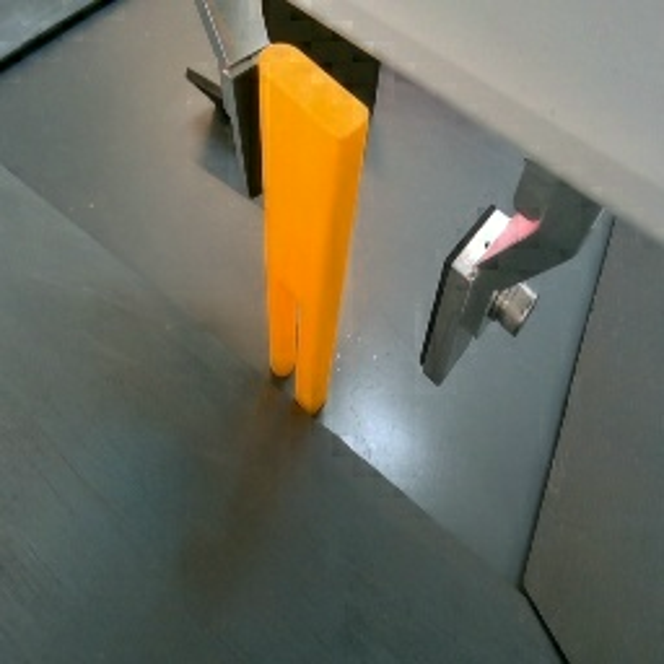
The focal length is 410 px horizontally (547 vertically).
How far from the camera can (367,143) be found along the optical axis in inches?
13.57

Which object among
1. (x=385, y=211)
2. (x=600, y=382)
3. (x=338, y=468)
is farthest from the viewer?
(x=385, y=211)

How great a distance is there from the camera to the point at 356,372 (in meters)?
0.254

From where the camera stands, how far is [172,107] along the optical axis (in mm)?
351

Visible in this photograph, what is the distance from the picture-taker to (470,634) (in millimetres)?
158

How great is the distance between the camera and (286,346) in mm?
228

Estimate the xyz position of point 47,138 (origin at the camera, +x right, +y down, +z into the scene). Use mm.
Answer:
(-225, -118, 327)

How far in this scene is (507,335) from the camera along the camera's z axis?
0.272 metres

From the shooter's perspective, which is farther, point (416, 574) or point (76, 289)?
point (76, 289)

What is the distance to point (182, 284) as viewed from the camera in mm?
274

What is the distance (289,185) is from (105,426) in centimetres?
9.4

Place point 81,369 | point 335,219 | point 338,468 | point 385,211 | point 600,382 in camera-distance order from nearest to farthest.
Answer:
point 335,219
point 81,369
point 338,468
point 600,382
point 385,211

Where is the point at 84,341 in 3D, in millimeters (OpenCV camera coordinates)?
(-107, 3, 180)

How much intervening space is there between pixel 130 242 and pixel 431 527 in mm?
242

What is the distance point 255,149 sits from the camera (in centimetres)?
14.4

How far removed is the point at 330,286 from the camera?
0.533 ft

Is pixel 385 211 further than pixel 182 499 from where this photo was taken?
Yes

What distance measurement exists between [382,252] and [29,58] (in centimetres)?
35.3

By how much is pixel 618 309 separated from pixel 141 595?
0.953ft

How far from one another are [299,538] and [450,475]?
112mm

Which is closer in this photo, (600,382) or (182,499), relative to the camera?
(182,499)

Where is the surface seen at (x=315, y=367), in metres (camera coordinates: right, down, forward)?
(-0.005, 0.013, 0.202)

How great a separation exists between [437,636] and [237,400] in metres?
0.118
